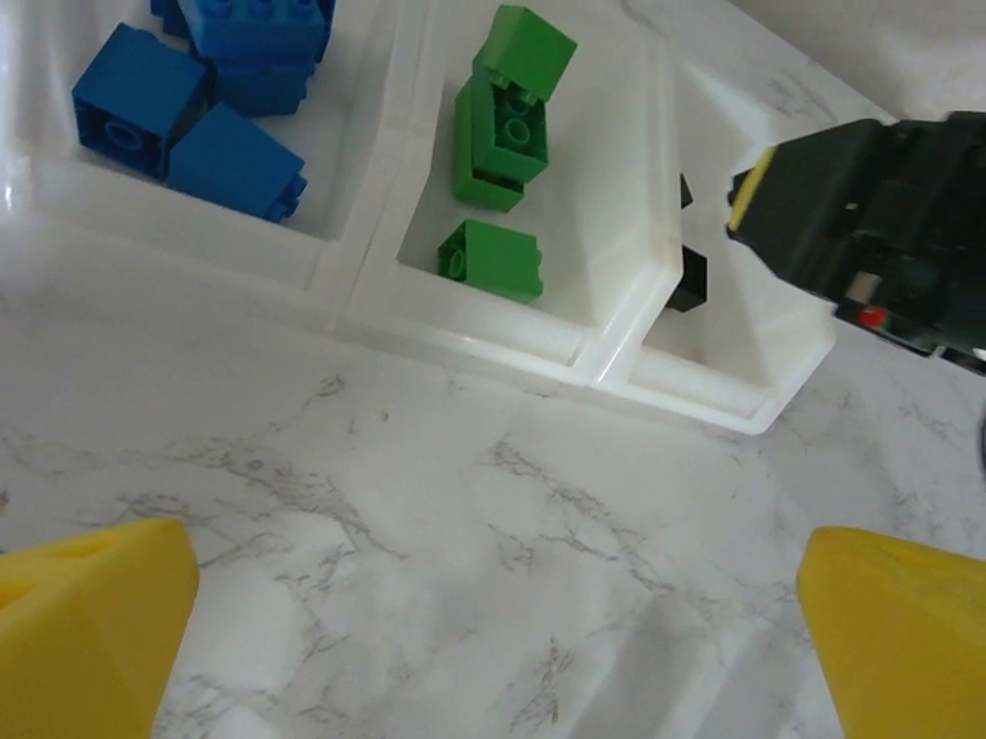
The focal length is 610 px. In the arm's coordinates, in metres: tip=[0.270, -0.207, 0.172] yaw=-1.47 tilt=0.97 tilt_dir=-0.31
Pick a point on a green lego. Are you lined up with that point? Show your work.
Green lego: pixel (490, 257)
Where the gripper would land if lowered straight down: (281, 567)
Offset right in the picture ≈ 0.067 m
Offset up in the picture ≈ 0.135 m
Picture right, in the arm's axes = (cos(yaw), sin(yaw)) = (cos(-1.47), sin(-1.47)) = (0.101, -0.995)
Picture up, in the arm's axes = (-sin(yaw), cos(yaw)) = (0.995, 0.101)
Move = offset right × picture right + offset up × picture up = 0.067 × (0.101, -0.995) + 0.135 × (0.995, 0.101) = (0.141, -0.053) m
Target = tip + move = (0.270, -0.207) + (0.141, -0.053) = (0.411, -0.260) m
Distance to move = √(0.141² + (-0.053)²) = 0.151 m
Lined up (within 0.02 m)? 0.151 ≥ 0.02, so no
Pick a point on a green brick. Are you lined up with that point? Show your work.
Green brick: pixel (509, 123)
Where the gripper would land if lowered straight down: (281, 567)
Offset right in the picture ≈ 0.069 m
Offset up in the picture ≈ 0.203 m
Picture right, in the arm's axes = (cos(yaw), sin(yaw)) = (cos(-1.47), sin(-1.47)) = (0.101, -0.995)
Picture up, in the arm's axes = (-sin(yaw), cos(yaw)) = (0.995, 0.101)
Move = offset right × picture right + offset up × picture up = 0.069 × (0.101, -0.995) + 0.203 × (0.995, 0.101) = (0.209, -0.048) m
Target = tip + move = (0.270, -0.207) + (0.209, -0.048) = (0.479, -0.255) m
Distance to move = √(0.209² + (-0.048)²) = 0.214 m
Lined up (within 0.02 m)? 0.214 ≥ 0.02, so no
